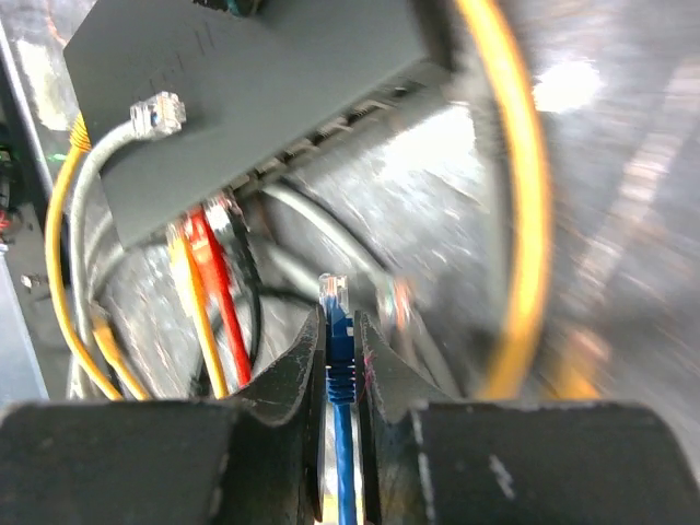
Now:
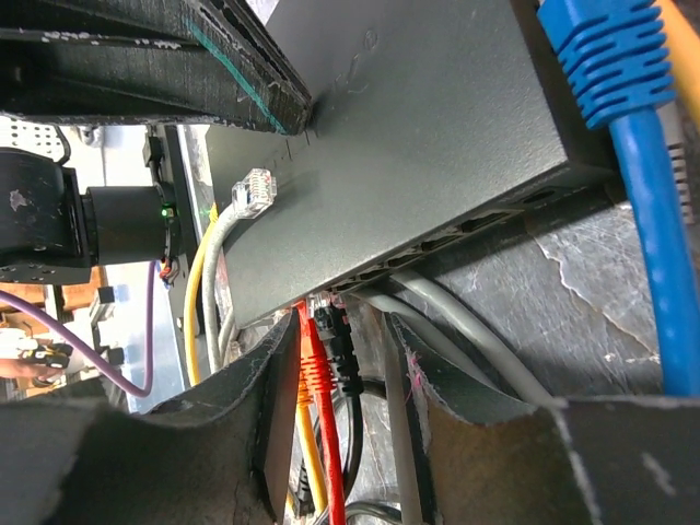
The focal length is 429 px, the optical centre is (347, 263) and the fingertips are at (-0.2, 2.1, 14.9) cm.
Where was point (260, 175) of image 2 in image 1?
[169, 99]
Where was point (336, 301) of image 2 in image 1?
[232, 205]
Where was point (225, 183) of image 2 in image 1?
[99, 101]
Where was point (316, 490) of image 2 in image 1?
[217, 381]
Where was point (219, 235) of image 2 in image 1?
[103, 155]
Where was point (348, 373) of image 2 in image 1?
[249, 264]
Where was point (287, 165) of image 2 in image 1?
[178, 77]
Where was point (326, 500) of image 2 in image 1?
[226, 387]
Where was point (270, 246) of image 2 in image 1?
[164, 159]
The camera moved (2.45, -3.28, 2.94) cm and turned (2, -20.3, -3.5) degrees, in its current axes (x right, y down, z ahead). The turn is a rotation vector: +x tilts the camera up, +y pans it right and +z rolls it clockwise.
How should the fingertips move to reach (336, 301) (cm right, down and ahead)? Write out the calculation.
In image 1: (232, 205)
Lens distortion: small
With the camera's turn undone = (232, 205) rotated by (-2, 20.3, 3.5) degrees = (390, 220)
Shift in y = 220 - 301 = -81 px
Pixels from centre = 220 - 263 = -43 px
Depth = (focal length * move down - pixels from centre * move ahead) / shift = (429 * (-3.28) - (-43) * 2.94) / (-81) = (-1407.12 - (-126.42)) / (-81) = -1280.7 / (-81) = 15.8 cm
Right of the camera = (x - centre x) * depth / focal length = (336 - 347) * 15.8 / 429 = -0.4 cm
Down from the camera = (y - centre y) * depth / focal length = (301 - 263) * 15.8 / 429 = 1.4 cm
Offset = (right, down, depth) - fingertips = (-0.4, 1.4, 15.8) - (-0.2, 2.1, 14.9) = (-0.2, -0.7, 0.9) cm
Would closing now pinch that exact spot? maybe
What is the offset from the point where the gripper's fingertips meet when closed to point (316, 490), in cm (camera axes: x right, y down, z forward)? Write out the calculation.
In image 1: (217, 381)
Lens distortion: small
With the camera's turn undone = (217, 381) rotated by (-2, 20.3, 3.5) degrees = (365, 388)
Shift in y = 388 - 490 = -102 px
Pixels from centre = 388 - 263 = 125 px
Depth = (focal length * move down - pixels from centre * move ahead) / shift = (429 * (-3.28) - 125 * 2.94) / (-102) = (-1407.12 - 367.5) / (-102) = -1774.62 / (-102) = 17.4 cm
Right of the camera = (x - centre x) * depth / focal length = (316 - 347) * 17.4 / 429 = -1.3 cm
Down from the camera = (y - centre y) * depth / focal length = (490 - 263) * 17.4 / 429 = 9.2 cm
Offset = (right, down, depth) - fingertips = (-1.3, 9.2, 17.4) - (-0.2, 2.1, 14.9) = (-1.1, 7.1, 2.5) cm
Would closing now pinch that exact spot? no
